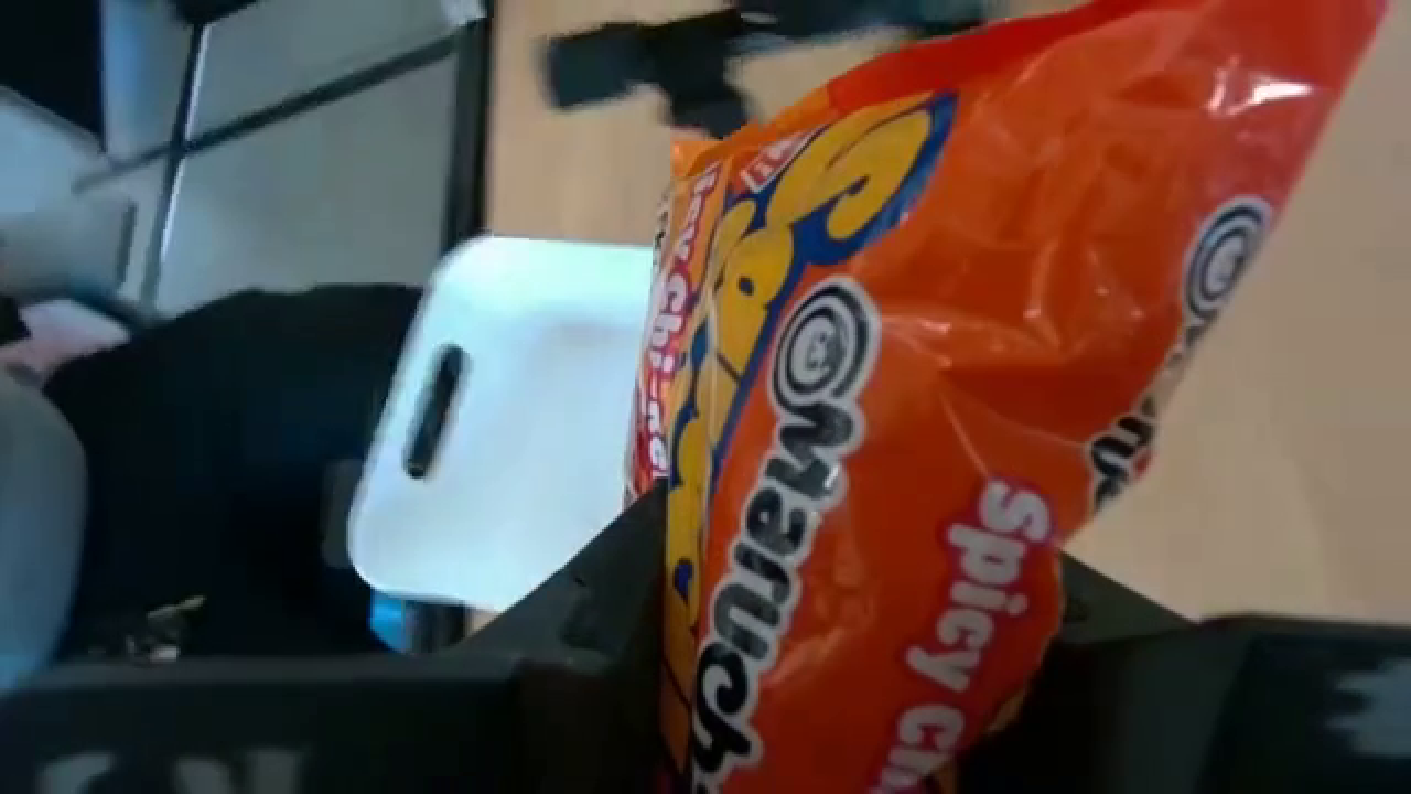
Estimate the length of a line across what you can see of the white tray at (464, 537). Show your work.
Physical size ≈ 18.3 cm
Opposite edges: (473, 605), (522, 240)
Size in the image = sqrt((522 - 473)^2 + (605 - 240)^2) = 368 px
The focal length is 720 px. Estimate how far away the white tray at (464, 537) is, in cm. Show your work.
Depth = focal length * physical size / size in the image = 720 * 18.3 / 368 = 35.8 cm
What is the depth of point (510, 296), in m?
0.367
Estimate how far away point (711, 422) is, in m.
0.075
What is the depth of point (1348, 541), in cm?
22.0
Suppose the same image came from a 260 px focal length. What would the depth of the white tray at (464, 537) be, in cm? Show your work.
Depth = focal length * physical size / size in the image = 260 * 18.3 / 368 = 12.9 cm
